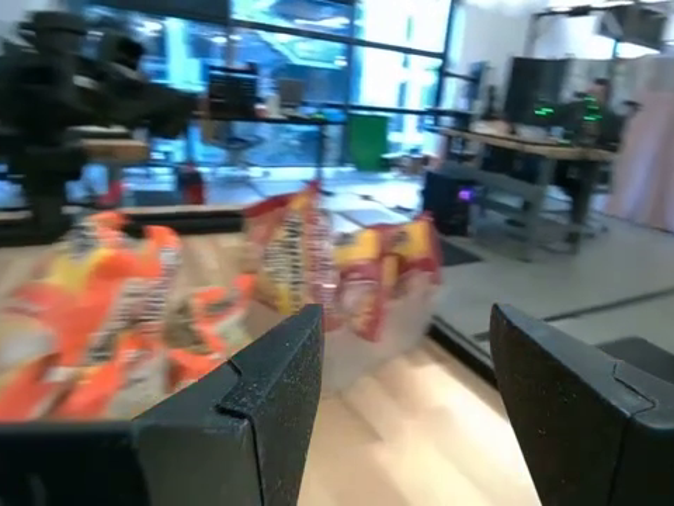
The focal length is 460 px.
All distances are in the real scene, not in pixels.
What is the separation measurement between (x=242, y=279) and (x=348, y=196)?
4.34 m

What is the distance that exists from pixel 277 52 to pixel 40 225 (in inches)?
172.37

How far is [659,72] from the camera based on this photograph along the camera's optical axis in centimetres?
426.1

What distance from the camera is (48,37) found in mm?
562

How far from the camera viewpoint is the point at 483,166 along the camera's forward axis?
147.37 inches

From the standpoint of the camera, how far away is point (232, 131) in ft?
15.26

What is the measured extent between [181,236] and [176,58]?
4.15 meters

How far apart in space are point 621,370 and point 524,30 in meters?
5.28

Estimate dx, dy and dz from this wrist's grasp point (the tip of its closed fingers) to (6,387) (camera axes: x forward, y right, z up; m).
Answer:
(0.124, -0.178, -0.046)

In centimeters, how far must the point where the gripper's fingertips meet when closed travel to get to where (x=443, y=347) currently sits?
36.8

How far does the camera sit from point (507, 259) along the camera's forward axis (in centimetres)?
338.5

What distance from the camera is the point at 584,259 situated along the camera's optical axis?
349.5 centimetres

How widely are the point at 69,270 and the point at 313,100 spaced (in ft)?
15.95

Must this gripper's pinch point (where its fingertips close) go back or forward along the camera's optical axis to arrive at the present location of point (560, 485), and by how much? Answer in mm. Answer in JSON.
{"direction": "back", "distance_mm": 27}

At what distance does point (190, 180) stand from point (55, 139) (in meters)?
3.40

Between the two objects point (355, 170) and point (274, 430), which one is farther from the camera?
point (355, 170)

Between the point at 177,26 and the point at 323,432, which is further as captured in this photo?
the point at 177,26

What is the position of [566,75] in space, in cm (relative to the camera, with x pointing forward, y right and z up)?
(361.3, 189.8, 147.0)

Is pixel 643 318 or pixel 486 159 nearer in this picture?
pixel 643 318

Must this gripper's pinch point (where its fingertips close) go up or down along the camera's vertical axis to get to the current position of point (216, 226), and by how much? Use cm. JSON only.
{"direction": "up", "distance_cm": 6.1}

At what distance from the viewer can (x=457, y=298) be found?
8.729 ft

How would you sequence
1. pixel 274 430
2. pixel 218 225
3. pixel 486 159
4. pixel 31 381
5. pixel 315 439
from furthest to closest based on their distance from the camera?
pixel 486 159
pixel 218 225
pixel 315 439
pixel 31 381
pixel 274 430

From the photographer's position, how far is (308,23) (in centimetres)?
456.8

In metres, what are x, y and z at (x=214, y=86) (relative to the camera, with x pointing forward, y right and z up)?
(4.185, -1.089, 1.488)

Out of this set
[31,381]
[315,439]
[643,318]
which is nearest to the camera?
[31,381]

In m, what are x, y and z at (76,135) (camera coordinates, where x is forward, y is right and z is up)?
(0.648, -0.351, 0.159)

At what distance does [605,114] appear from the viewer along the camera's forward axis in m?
3.23
